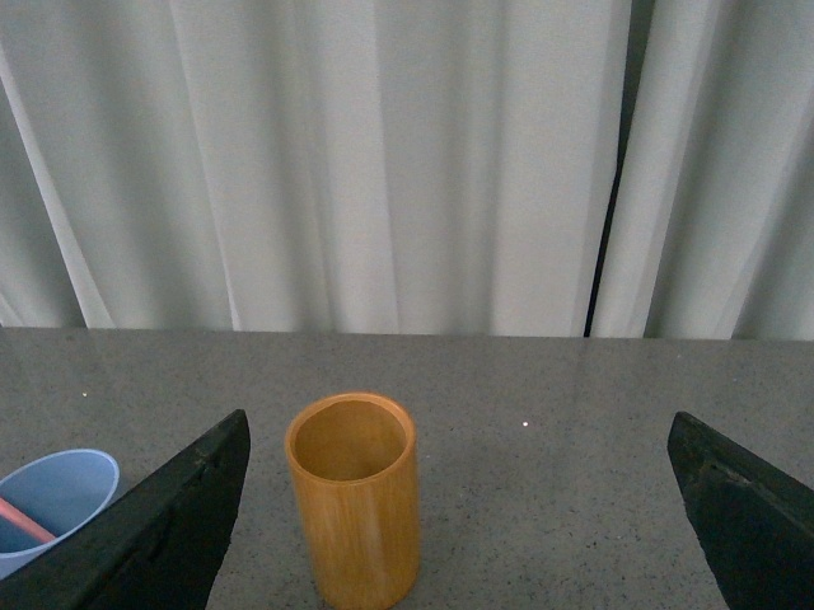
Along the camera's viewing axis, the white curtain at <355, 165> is fifty-four centimetres out.
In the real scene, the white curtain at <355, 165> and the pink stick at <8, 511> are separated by forty-one centimetres, point to point.
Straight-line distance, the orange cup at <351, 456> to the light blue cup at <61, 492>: twenty centimetres.
